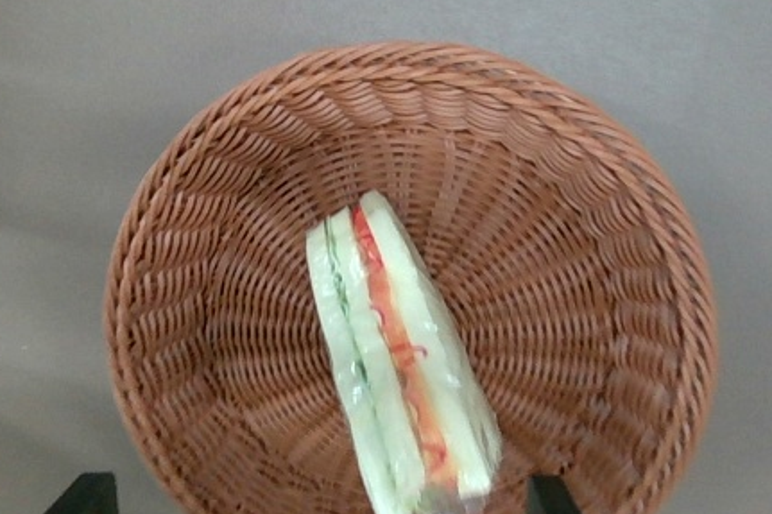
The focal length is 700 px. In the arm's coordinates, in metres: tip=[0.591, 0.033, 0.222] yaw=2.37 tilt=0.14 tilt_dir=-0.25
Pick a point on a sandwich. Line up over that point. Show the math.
Sandwich: pixel (398, 371)
Where the gripper would land: (389, 306)
Error right in the picture ≈ 0.005 m
Error up in the picture ≈ -0.023 m
Picture right, in the arm's axes = (cos(yaw), sin(yaw)) = (cos(2.37), sin(2.37)) = (-0.717, 0.697)
Picture up, in the arm's axes = (-sin(yaw), cos(yaw)) = (-0.697, -0.717)
Move = error right × picture right + error up × picture up = 0.005 × (-0.717, 0.697) + (-0.023) × (-0.697, -0.717) = (0.012, 0.020) m
Target = tip + move = (0.591, 0.033) + (0.012, 0.020) = (0.603, 0.053) m
Distance to move = √(0.012² + 0.020²) = 0.023 m
Lined up before moving (within 0.02 m)? 0.023 ≥ 0.02, so no
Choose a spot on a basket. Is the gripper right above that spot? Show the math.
Basket: pixel (590, 271)
Where the gripper would land: (389, 306)
Error right in the picture ≈ 0.095 m
Error up in the picture ≈ 0.002 m
Picture right, in the arm's axes = (cos(yaw), sin(yaw)) = (cos(2.37), sin(2.37)) = (-0.717, 0.697)
Picture up, in the arm's axes = (-sin(yaw), cos(yaw)) = (-0.697, -0.717)
Move = error right × picture right + error up × picture up = 0.095 × (-0.717, 0.697) + 0.002 × (-0.697, -0.717) = (-0.070, 0.065) m
Target = tip + move = (0.591, 0.033) + (-0.070, 0.065) = (0.521, 0.098) m
Distance to move = √((-0.070)² + 0.065²) = 0.096 m
Lined up (within 0.02 m)? 0.096 ≥ 0.02, so no
